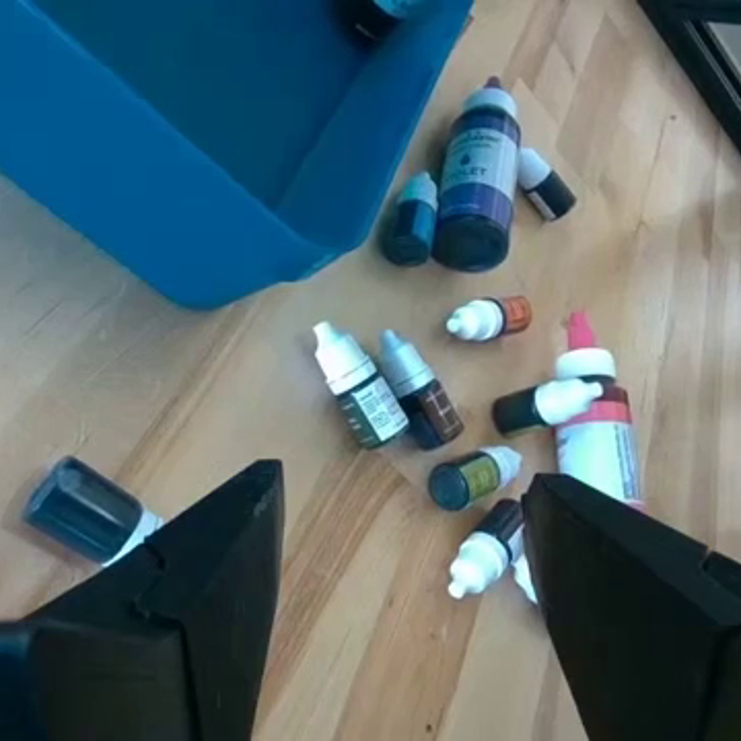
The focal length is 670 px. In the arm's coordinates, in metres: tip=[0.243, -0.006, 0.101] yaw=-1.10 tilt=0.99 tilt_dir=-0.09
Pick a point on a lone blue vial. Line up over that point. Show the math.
Lone blue vial: pixel (81, 507)
Going straight down, the gripper lands at: (139, 574)
Error right in the image ≈ -0.024 m
Error up in the image ≈ 0.012 m
Image right, in the arm's axes = (cos(yaw), sin(yaw)) = (cos(-1.10), sin(-1.10)) = (0.454, -0.891)
Image up, in the arm's axes = (-sin(yaw), cos(yaw)) = (0.891, 0.454)
Move = error right × image right + error up × image up = -0.024 × (0.454, -0.891) + 0.012 × (0.891, 0.454) = (0.000, 0.027) m
Target = tip + move = (0.243, -0.006) + (0.000, 0.027) = (0.243, 0.021) m
Length of the move = √(0.000² + 0.027²) = 0.027 m
Already lined up (within 0.02 m)? 0.027 ≥ 0.02, so no
